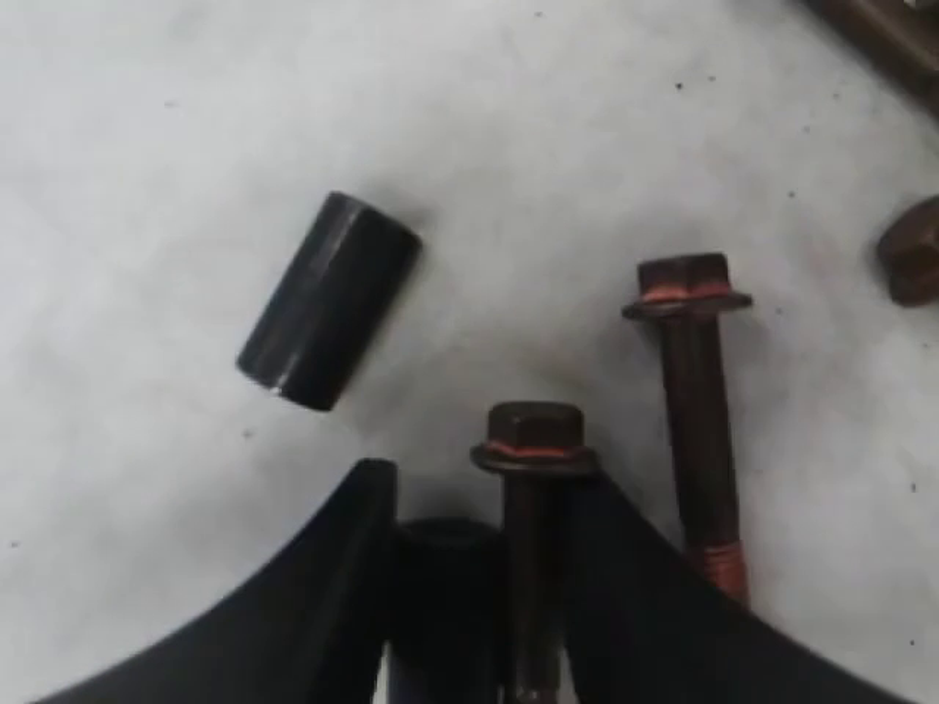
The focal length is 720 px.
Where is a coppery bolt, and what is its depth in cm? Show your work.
Pixel: (907, 248)
Edge pixels: (908, 211), (908, 305)
Size in the image = 305 − 211 = 94 px
True size ≈ 1.6 cm
Depth = focal length × true size / size in the image = 720 × 1.6 / 94 = 12.3 cm
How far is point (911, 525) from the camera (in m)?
0.127
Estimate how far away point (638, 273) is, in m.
0.121
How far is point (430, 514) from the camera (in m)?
0.129
